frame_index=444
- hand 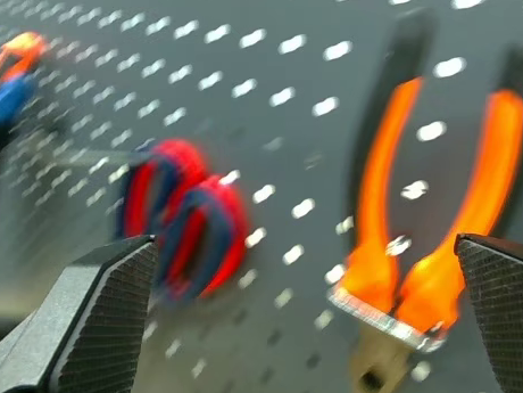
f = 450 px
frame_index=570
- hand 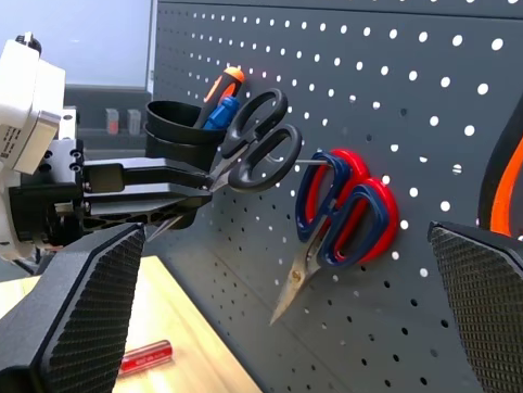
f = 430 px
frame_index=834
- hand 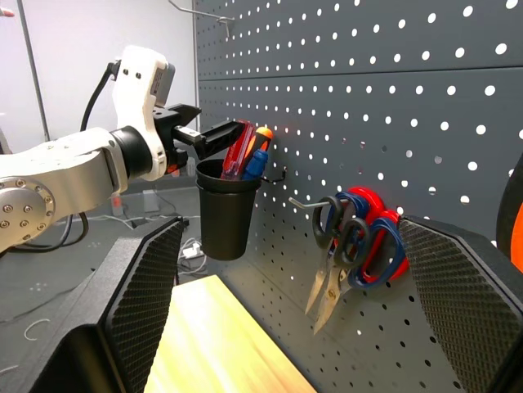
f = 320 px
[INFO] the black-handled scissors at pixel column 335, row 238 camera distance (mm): 294
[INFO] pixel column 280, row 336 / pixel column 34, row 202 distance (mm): 386
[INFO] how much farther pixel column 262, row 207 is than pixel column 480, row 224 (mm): 260
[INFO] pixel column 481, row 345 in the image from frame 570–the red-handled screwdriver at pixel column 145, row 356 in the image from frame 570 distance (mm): 450
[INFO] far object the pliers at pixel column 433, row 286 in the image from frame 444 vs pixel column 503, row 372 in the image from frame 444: pliers at pixel column 433, row 286 in the image from frame 444
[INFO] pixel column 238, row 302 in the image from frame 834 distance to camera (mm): 604
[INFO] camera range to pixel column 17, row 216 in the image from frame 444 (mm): 393
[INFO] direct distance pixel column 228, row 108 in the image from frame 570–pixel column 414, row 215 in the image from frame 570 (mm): 208
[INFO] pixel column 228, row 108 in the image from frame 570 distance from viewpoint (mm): 408
